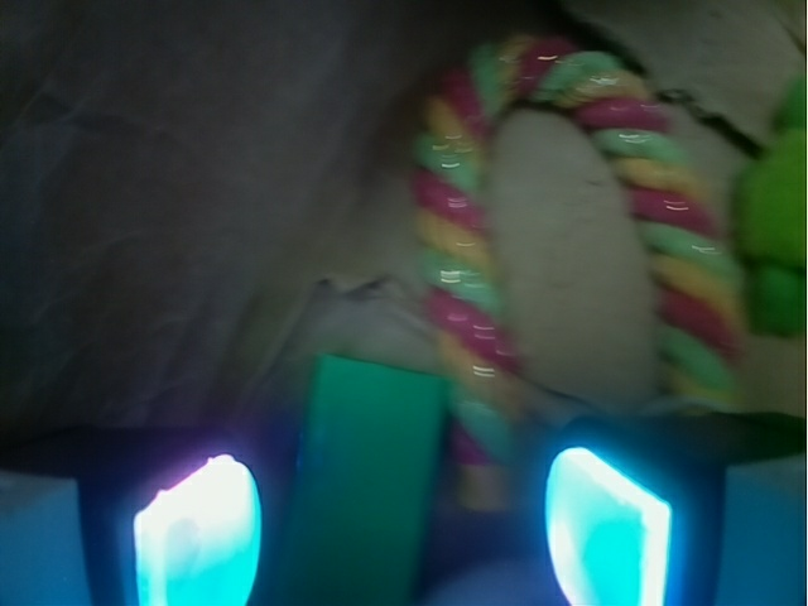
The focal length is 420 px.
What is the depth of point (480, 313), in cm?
11.9
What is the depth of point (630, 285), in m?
0.137
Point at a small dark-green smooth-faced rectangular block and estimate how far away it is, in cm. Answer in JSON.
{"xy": [355, 530], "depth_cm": 10.8}
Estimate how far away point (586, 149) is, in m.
0.146
